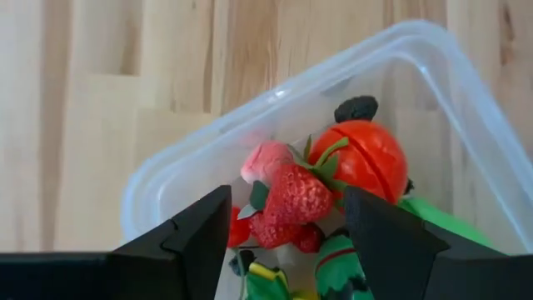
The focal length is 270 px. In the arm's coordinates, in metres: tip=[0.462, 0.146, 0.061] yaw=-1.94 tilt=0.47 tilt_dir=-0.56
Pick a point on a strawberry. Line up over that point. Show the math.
Strawberry: pixel (293, 196)
Going straight down, the gripper lands at: (287, 197)
Gap right in the picture ≈ 0.003 m
Gap up in the picture ≈ 0.001 m
Picture right, in the arm's axes = (cos(yaw), sin(yaw)) = (cos(-1.94), sin(-1.94)) = (-0.361, -0.933)
Picture up, in the arm's axes = (-sin(yaw), cos(yaw)) = (0.933, -0.361)
Move = gap right × picture right + gap up × picture up = 0.003 × (-0.361, -0.933) + 0.001 × (0.933, -0.361) = (0.000, -0.003) m
Goal = tip + move = (0.462, 0.146) + (0.000, -0.003) = (0.462, 0.143) m
Length of the move = √(0.000² + (-0.003)²) = 0.003 m
Lined up already (within 0.02 m)? 0.003 < 0.02, so yes
